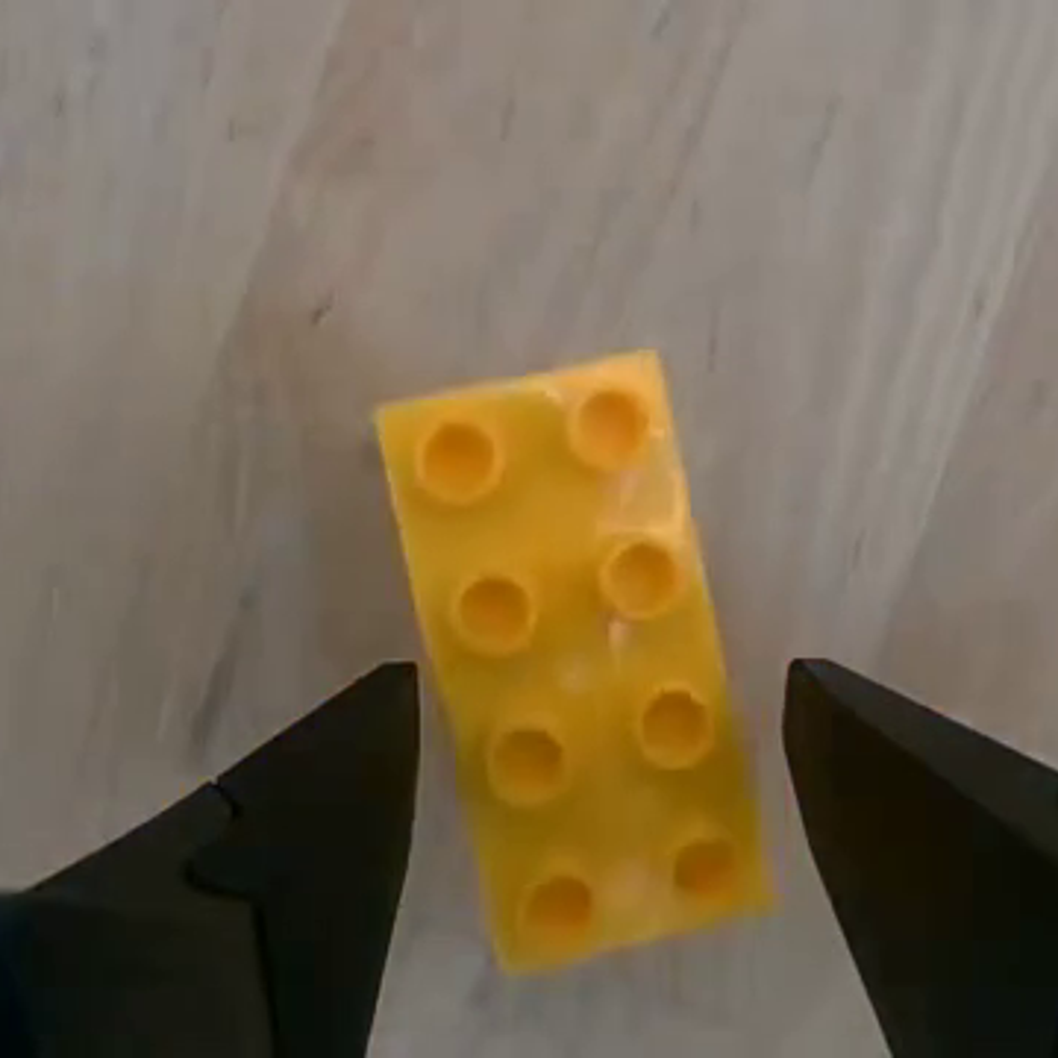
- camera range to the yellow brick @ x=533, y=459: 9.9 cm
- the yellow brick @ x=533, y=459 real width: 3.0 cm
